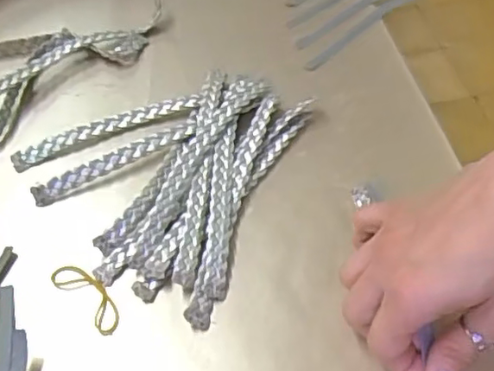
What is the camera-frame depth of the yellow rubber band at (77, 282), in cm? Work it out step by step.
Opposite edges: (59, 268), (117, 328)
Actual size parallel to the image plane ≈ 4.7 cm
Size in pixels = √((117 - 59)² + (328 - 268)²) = 83 px
Focal length ≈ 590 px
Depth = focal length × actual size / size in pixels = 590 × 4.7 / 83 = 33.4 cm
